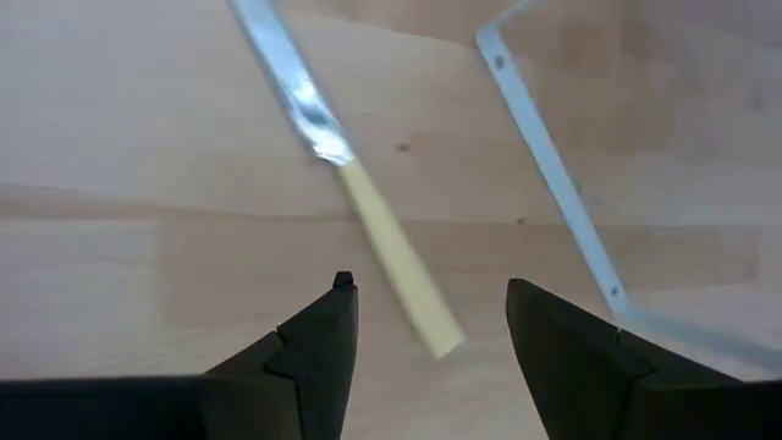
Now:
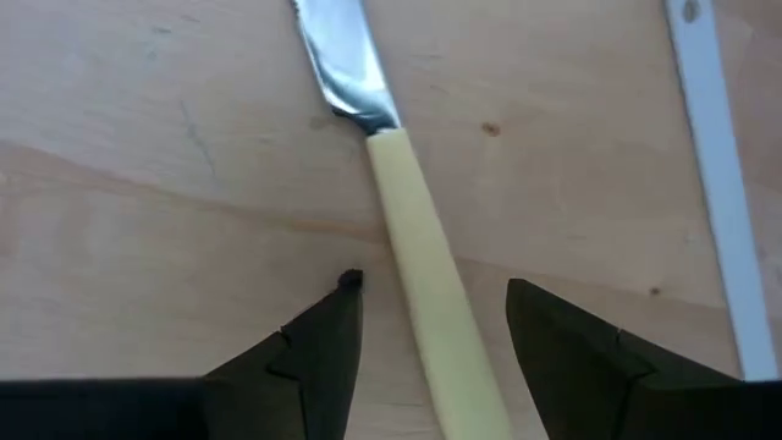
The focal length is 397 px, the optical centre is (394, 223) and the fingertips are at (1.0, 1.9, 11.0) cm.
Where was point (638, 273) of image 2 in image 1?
[507, 212]
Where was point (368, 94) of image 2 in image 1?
[334, 145]
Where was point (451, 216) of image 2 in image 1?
[395, 199]
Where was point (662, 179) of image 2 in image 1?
[508, 158]
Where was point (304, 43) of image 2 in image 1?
[294, 120]
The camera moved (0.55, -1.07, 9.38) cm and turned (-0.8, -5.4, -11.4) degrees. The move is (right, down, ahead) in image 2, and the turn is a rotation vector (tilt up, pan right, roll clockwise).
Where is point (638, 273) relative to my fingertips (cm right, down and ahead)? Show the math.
In image 1: (507, 212)
Lens distortion: small
With the camera's turn undone = (507, 212) rotated by (0.8, 5.4, 11.4) degrees = (549, 233)
Disparity in x = 549 - 638 = -89 px
Pixels from centre = 549 - 394 = 155 px
Depth = (focal length * move right - pixels from centre * move ahead) / disparity = (397 * 0.55 - 155 * 9.38) / (-89) = (218.35 - 1453.9) / (-89) = -1235.55 / (-89) = 13.9 cm
Right of the camera = (x - centre x) * depth / focal length = (638 - 394) * 13.9 / 397 = 8.5 cm
Down from the camera = (y - centre y) * depth / focal length = (273 - 223) * 13.9 / 397 = 1.8 cm
From the fingertips = (right, down, depth) - fingertips = (8.5, 1.8, 13.9) - (1.0, 1.9, 11.0) = (7.5, -0.1, 2.9) cm
Between the fingers? no
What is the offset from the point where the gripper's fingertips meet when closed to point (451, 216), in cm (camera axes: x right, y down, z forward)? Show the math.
In image 1: (395, 199)
Lens distortion: small
With the camera's turn undone = (395, 199) rotated by (0.8, 5.4, 11.4) degrees = (438, 198)
Disparity in y = 198 - 216 = -18 px
Pixels from centre = 198 - 223 = -25 px
Depth = (focal length * move down - pixels from centre * move ahead) / disparity = (397 * (-1.07) - (-25) * 9.38) / (-18) = (-424.79 - (-234.5)) / (-18) = -190.29 / (-18) = 10.6 cm
Right of the camera = (x - centre x) * depth / focal length = (451 - 394) * 10.6 / 397 = 1.5 cm
Down from the camera = (y - centre y) * depth / focal length = (216 - 223) * 10.6 / 397 = -0.2 cm
From the fingertips = (right, down, depth) - fingertips = (1.5, -0.2, 10.6) - (1.0, 1.9, 11.0) = (0.5, -2.1, -0.4) cm
Between the fingers? no
